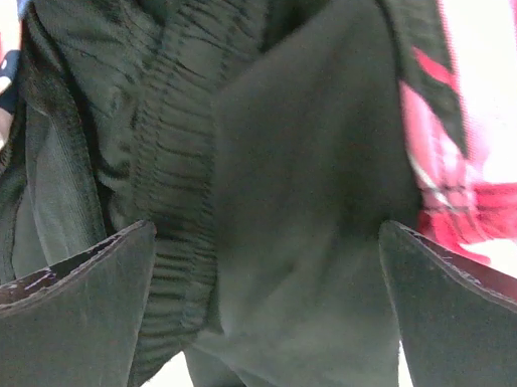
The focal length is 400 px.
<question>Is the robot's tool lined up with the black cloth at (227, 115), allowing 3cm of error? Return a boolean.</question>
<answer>false</answer>
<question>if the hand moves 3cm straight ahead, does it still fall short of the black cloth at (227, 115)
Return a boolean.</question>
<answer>false</answer>
